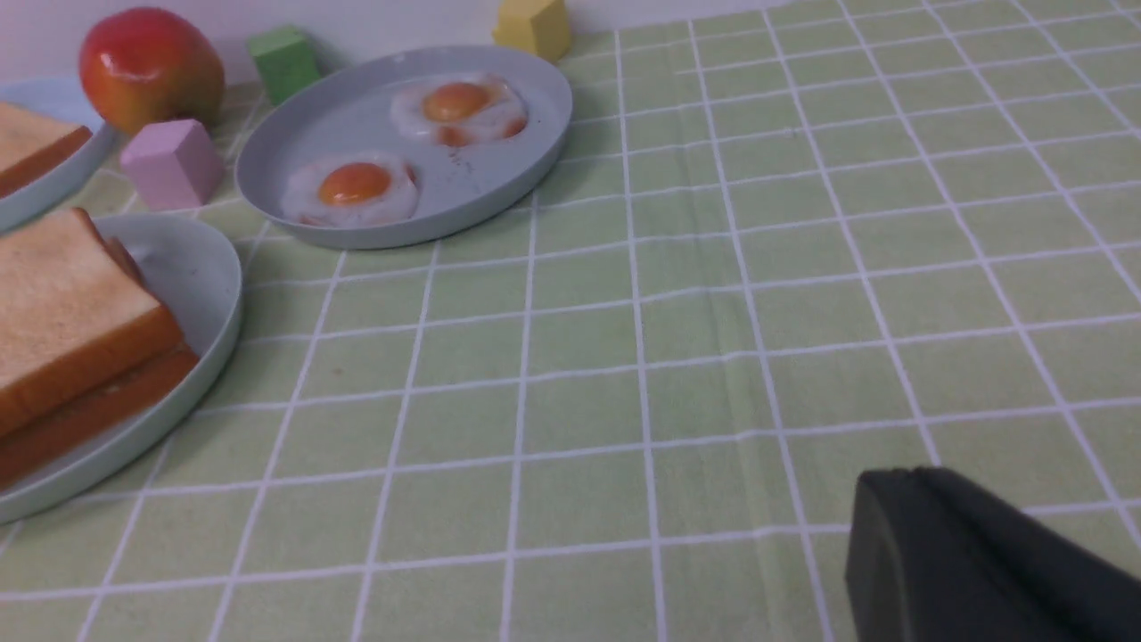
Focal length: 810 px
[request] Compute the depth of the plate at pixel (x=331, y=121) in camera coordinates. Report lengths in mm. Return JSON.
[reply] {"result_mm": 493}
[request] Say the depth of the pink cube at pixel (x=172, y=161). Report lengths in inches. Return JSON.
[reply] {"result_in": 17.2}
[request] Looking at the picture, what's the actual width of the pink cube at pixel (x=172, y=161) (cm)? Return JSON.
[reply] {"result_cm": 4.7}
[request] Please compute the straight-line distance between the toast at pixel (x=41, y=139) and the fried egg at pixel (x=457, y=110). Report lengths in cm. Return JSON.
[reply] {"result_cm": 26.6}
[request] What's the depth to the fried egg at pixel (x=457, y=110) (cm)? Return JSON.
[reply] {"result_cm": 46.9}
